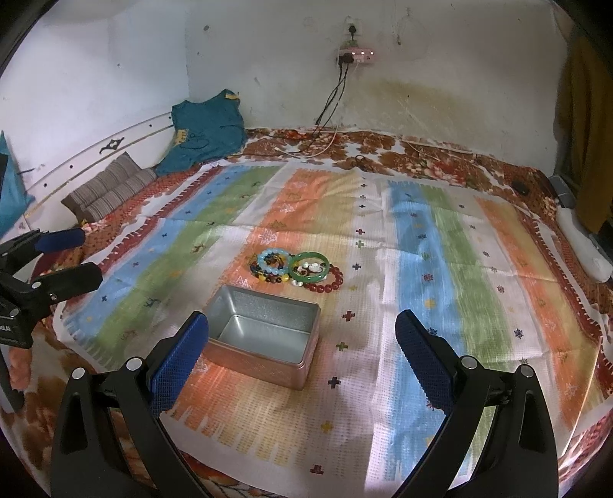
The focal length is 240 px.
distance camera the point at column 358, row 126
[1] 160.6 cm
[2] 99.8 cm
2
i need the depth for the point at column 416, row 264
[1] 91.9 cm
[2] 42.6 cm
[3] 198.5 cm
2
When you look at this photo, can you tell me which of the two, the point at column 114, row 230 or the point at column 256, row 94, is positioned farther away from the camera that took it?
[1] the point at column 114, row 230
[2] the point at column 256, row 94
2
